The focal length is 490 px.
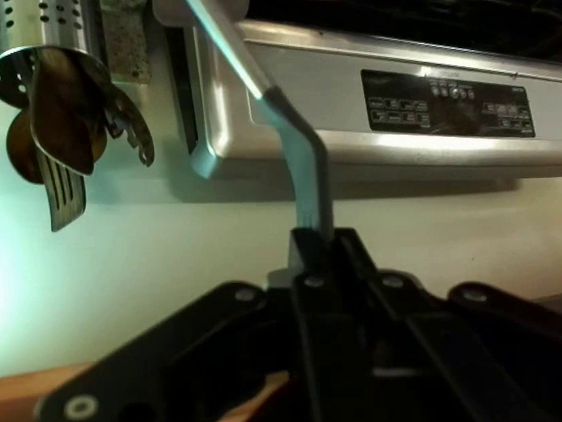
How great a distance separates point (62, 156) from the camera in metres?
0.393

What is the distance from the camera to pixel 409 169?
0.671m

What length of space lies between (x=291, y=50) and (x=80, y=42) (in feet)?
0.778

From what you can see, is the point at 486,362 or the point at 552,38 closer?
the point at 486,362

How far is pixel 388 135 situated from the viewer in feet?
2.060

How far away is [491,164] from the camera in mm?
739

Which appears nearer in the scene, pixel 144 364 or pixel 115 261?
pixel 144 364

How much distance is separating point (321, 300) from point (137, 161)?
53.9 centimetres

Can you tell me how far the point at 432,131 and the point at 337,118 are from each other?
0.153m

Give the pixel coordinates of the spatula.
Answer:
[299, 154]

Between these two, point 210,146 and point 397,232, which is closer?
point 210,146

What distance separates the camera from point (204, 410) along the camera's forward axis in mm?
109

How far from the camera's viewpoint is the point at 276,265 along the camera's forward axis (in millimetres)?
662

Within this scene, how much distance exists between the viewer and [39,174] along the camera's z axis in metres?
0.500

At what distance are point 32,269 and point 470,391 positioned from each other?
524mm

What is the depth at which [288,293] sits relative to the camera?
0.421 ft

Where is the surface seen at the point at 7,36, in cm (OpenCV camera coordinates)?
(-25.1, -16.0, 43.8)

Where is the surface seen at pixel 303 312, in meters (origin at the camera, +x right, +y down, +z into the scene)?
(0.005, 0.022, 0.110)
